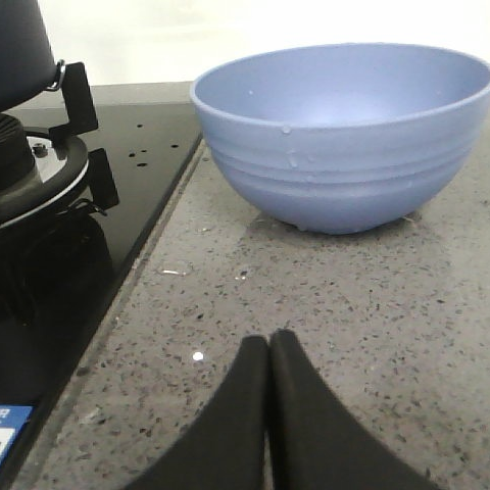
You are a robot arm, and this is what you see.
the blue bowl at (345, 132) → the worktop at (451, 337) length: 8.8 cm.
width of the blue bowl at (345, 132): 11.8 cm.
